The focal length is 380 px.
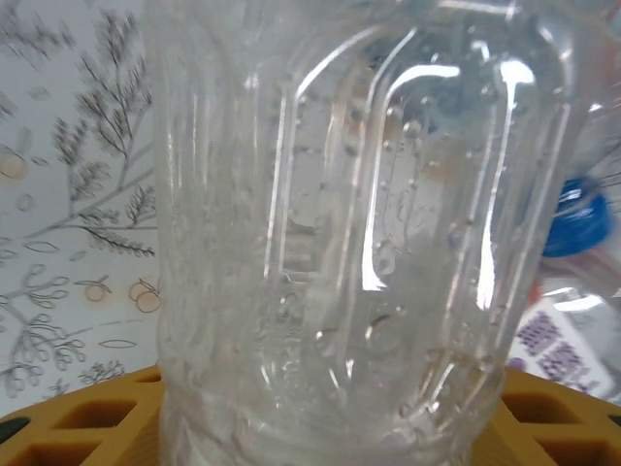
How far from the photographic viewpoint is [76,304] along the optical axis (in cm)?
15.0

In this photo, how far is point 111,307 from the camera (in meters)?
0.15

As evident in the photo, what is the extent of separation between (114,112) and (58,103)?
0.063ft

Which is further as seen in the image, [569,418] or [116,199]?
[116,199]

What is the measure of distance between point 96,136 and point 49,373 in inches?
3.81

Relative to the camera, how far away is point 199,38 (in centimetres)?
13.7

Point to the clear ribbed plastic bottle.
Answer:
[340,243]

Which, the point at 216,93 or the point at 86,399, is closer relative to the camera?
the point at 86,399

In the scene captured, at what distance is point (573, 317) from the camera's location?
139 mm

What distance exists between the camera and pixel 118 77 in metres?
0.14

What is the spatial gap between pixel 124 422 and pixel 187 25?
13.0 cm

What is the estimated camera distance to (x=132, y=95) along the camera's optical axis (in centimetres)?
14.1

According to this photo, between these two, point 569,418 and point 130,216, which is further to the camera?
point 130,216

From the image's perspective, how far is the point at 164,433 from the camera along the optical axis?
0.07 meters

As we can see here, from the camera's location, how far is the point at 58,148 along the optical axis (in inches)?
5.50

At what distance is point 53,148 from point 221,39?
0.241 feet

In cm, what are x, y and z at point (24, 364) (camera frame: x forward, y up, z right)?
(15.1, -5.2, -11.2)

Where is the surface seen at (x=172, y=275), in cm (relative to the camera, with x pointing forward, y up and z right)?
(14.9, -1.6, -5.2)
